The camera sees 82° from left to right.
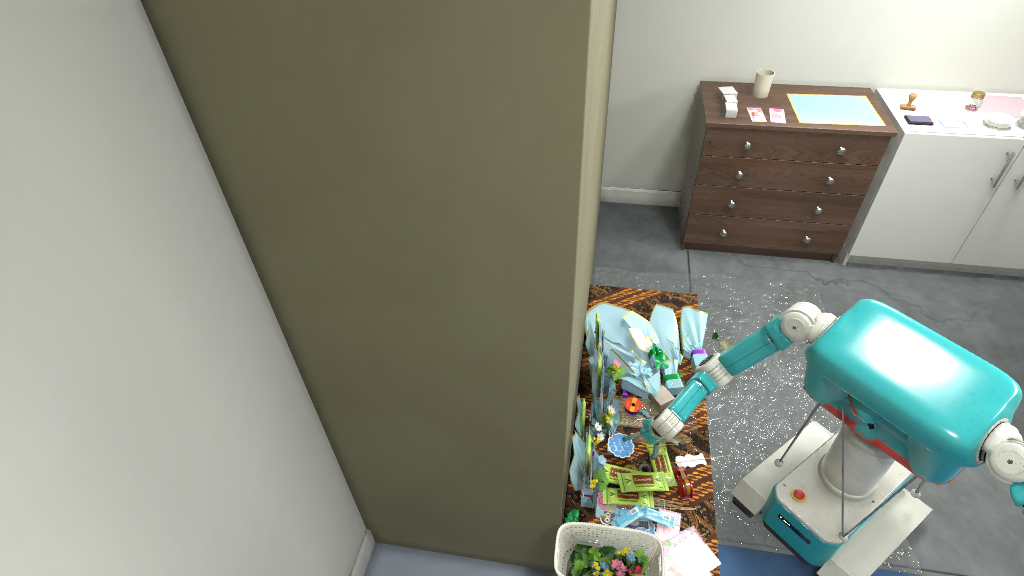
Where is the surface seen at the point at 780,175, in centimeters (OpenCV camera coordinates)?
(126.0, -52.8, 277.4)

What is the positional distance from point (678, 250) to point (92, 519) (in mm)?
2820

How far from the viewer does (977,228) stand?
2.771 m

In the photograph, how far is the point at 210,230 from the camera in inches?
41.93

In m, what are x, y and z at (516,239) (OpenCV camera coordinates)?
(0.008, -0.085, 1.042)

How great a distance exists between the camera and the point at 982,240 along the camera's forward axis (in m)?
2.808

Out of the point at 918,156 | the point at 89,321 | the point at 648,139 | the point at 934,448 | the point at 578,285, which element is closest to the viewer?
the point at 89,321

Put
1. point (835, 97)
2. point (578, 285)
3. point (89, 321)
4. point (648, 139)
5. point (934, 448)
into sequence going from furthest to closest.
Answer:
point (648, 139), point (835, 97), point (934, 448), point (578, 285), point (89, 321)

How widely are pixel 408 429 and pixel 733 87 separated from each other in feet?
7.735

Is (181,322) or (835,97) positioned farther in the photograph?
(835,97)

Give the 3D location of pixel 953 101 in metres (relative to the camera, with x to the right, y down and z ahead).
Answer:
(2.037, -0.861, 2.728)

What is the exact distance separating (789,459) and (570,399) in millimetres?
1103

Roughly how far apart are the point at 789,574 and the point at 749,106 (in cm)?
197.0

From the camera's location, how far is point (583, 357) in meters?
2.301

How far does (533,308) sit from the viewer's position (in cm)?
115.1

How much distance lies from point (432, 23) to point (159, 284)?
599 mm

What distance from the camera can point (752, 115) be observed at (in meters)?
2.684

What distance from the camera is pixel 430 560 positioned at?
2010 mm

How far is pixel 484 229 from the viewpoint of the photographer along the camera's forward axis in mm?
1039

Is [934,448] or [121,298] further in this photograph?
[934,448]

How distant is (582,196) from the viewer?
1.044m

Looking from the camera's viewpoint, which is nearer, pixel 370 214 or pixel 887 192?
pixel 370 214

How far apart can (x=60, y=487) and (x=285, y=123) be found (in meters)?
0.614
